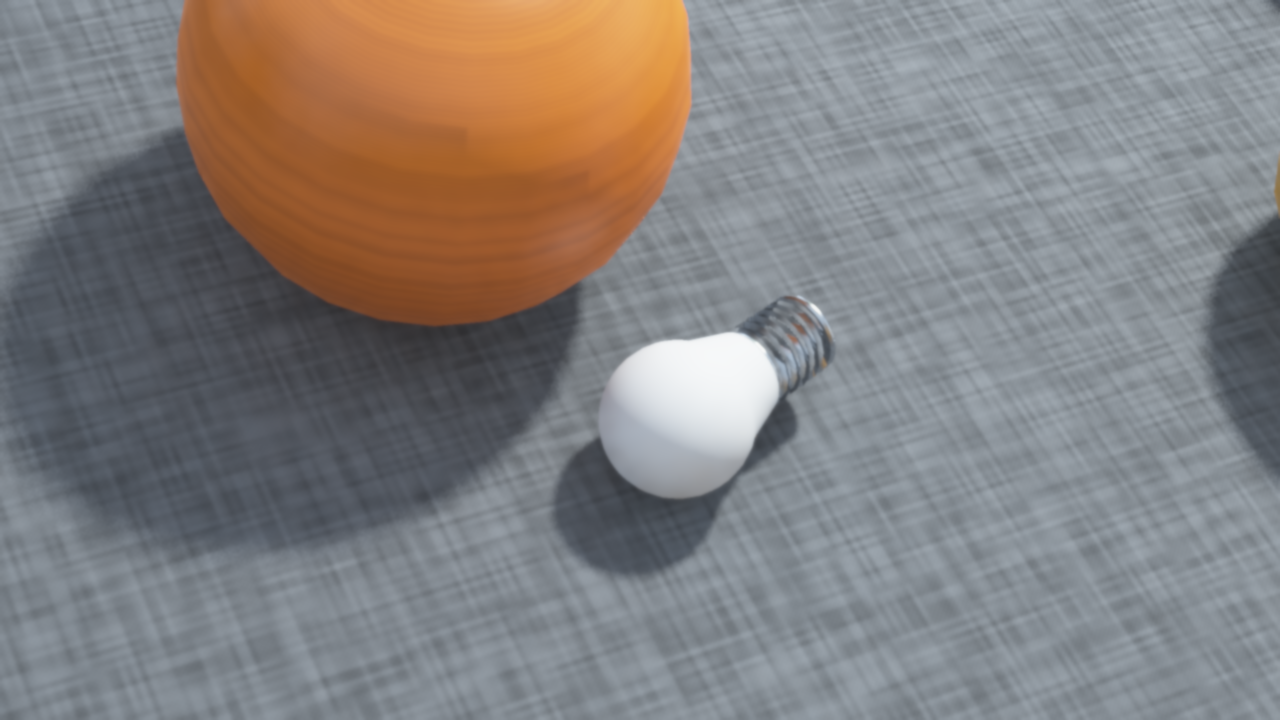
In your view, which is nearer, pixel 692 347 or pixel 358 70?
pixel 358 70

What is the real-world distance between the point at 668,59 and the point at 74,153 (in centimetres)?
10.6

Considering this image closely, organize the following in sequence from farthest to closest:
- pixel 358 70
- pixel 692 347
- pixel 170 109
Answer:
pixel 170 109 > pixel 692 347 > pixel 358 70

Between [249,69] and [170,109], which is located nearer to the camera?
[249,69]

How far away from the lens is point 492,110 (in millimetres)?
344

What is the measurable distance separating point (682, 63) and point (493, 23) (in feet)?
0.122

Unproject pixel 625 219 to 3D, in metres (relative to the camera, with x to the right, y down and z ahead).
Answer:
(-0.002, -0.021, 0.369)

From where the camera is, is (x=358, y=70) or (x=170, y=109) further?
(x=170, y=109)

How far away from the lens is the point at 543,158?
34.9 centimetres

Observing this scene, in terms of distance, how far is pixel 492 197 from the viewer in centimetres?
34.9

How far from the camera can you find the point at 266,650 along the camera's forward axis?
0.354 metres

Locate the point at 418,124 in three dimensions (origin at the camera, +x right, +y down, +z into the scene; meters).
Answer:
(-0.031, -0.033, 0.342)

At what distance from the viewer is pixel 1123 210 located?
17.29 inches

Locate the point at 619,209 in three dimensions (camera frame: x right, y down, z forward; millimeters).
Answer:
(-3, -22, 365)

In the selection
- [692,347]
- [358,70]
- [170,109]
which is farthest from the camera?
[170,109]

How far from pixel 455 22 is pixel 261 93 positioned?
30mm

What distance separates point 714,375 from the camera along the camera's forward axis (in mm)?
369

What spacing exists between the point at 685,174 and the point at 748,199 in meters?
0.012

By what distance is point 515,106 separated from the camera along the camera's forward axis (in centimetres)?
34.5

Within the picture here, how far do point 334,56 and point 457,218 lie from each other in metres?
0.029

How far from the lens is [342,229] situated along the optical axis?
0.353 m

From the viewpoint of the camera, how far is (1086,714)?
0.372m
